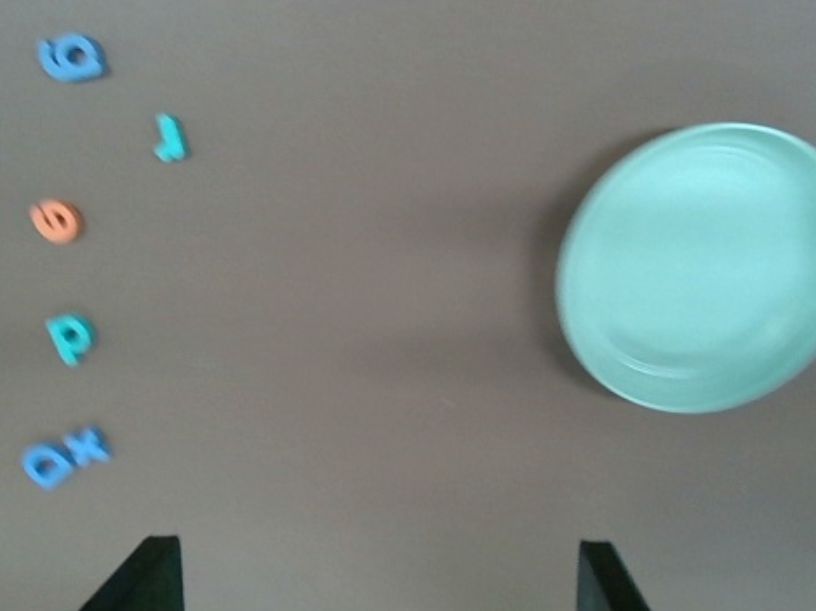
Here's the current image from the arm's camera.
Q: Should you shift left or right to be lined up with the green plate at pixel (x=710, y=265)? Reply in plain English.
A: Should be right.
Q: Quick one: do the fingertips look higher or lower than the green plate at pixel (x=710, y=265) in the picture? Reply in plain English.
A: In the picture, the fingertips appear lower than the green plate at pixel (x=710, y=265).
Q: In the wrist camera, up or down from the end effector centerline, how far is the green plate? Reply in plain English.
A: Around 5.6 centimeters up, I think.
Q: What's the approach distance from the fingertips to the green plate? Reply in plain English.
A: Approximately 29.9 centimeters.
